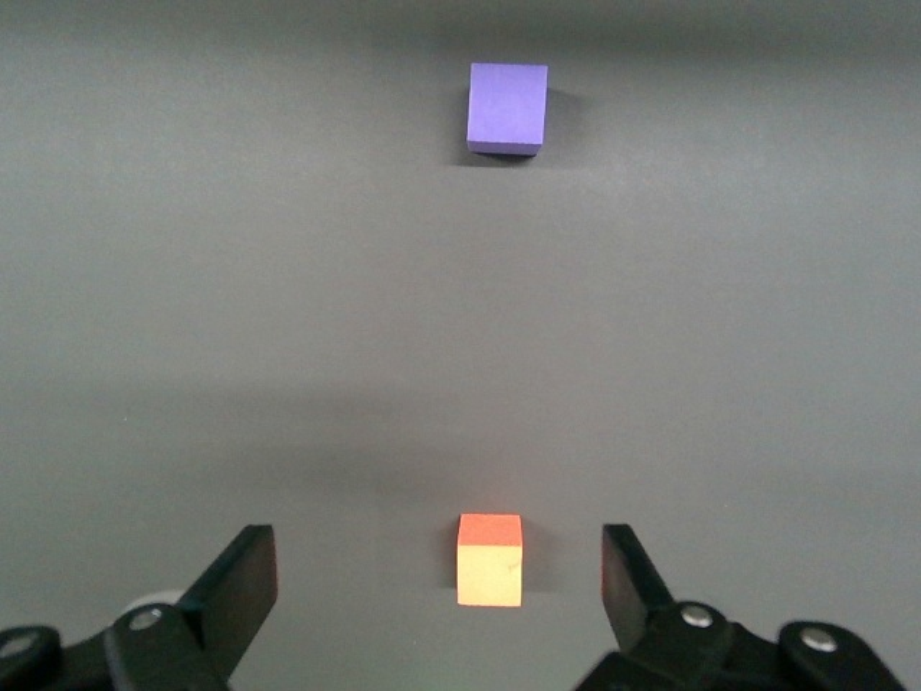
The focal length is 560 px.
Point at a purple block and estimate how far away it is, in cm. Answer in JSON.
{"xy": [507, 108], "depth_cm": 44.0}
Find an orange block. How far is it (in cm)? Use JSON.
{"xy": [490, 562], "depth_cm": 51.0}
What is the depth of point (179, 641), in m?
0.101
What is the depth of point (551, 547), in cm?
57.0
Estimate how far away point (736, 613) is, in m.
0.573
